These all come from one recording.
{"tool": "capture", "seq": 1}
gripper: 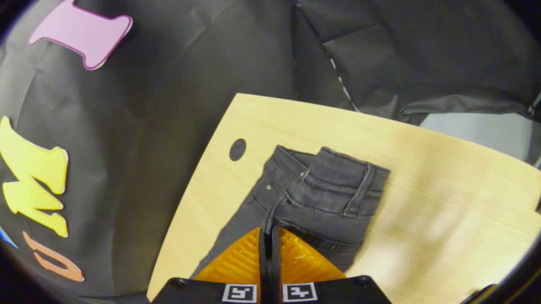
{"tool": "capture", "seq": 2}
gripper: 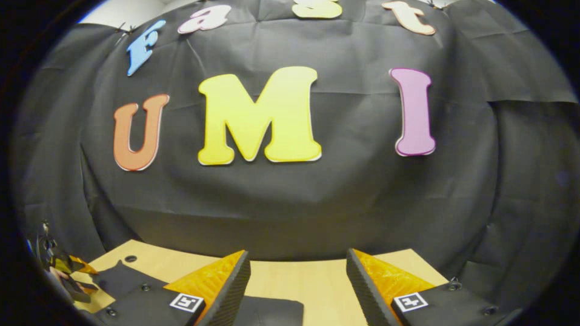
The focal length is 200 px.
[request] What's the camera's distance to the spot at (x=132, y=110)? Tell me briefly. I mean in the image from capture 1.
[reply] I'd estimate 0.373m.
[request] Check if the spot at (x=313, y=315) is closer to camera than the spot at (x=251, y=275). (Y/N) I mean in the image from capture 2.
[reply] Y
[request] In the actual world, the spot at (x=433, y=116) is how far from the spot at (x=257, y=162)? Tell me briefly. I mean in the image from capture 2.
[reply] 0.599m or so.
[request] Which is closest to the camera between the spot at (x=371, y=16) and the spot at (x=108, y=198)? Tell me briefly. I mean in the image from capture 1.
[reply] That's the spot at (x=108, y=198).
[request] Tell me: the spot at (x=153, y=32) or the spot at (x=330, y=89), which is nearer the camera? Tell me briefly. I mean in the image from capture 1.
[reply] I'd say the spot at (x=153, y=32).
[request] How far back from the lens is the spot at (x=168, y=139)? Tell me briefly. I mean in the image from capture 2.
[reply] It's about 0.595m away.
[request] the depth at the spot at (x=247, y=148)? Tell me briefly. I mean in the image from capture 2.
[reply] 0.581m or so.
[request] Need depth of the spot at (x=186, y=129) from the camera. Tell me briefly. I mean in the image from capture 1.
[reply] About 0.503m.
